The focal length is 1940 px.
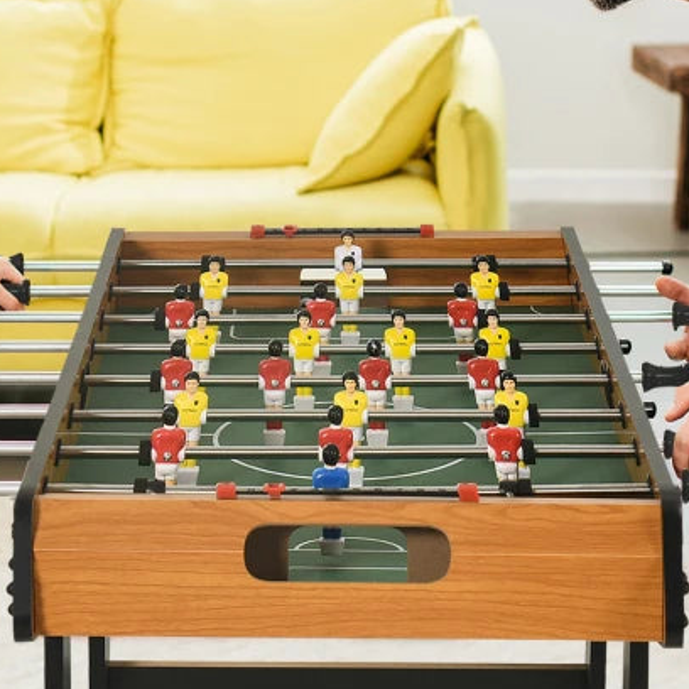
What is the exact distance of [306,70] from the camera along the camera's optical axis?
177 inches

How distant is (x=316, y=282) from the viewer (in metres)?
2.36

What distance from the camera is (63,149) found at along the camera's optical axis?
4.48 m

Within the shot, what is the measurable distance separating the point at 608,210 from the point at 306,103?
6.46 ft

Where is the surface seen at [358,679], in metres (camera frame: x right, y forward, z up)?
(0.02, 2.21, -0.38)

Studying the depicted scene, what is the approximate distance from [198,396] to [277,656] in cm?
120

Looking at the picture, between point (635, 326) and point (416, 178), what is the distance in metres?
1.04

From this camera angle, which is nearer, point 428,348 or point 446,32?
point 428,348

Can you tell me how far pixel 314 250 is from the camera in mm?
2506

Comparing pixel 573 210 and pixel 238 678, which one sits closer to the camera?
pixel 238 678

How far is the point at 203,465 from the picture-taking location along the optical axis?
1954 millimetres

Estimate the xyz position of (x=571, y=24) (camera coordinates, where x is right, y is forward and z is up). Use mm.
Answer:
(723, 6138, 1018)

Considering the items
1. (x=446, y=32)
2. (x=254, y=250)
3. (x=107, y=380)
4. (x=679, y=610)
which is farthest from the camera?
(x=446, y=32)

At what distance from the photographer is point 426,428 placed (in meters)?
2.04

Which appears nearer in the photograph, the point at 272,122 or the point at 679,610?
the point at 679,610

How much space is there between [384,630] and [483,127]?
2387 millimetres

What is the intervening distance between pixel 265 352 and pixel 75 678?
106 cm

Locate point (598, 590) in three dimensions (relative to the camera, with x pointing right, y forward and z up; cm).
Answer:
(22, 167, -21)

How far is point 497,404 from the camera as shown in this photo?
1943mm

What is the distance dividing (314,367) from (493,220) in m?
1.94

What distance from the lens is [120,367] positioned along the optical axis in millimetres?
2160

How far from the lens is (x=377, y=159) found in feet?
13.4

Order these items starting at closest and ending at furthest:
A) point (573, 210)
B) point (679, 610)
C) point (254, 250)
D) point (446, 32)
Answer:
1. point (679, 610)
2. point (254, 250)
3. point (446, 32)
4. point (573, 210)
